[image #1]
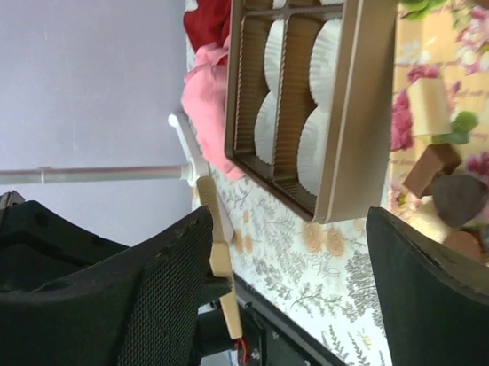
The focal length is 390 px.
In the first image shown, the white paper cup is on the right.
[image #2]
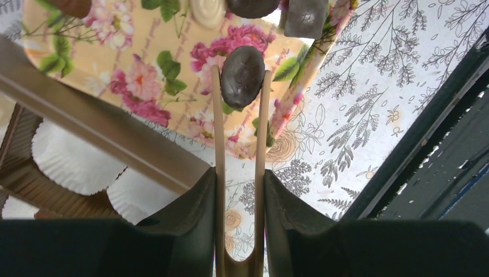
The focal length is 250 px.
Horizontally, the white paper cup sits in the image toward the left.
